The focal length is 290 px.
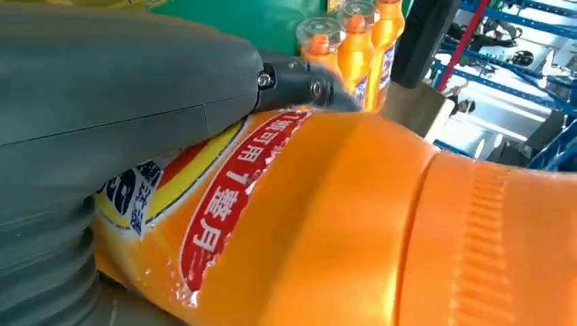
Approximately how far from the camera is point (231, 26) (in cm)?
28.3

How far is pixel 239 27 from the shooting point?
29.3cm

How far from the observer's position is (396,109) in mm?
964

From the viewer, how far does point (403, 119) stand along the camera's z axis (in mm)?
984
